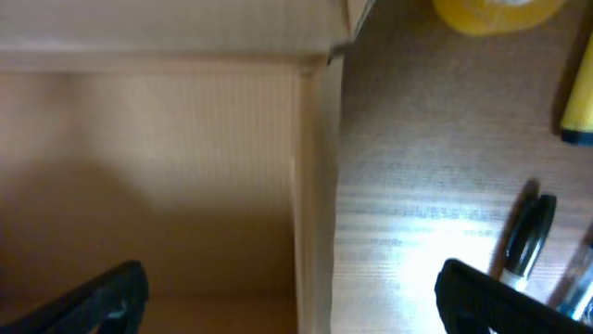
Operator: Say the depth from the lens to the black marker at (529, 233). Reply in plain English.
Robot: Roughly 171mm.
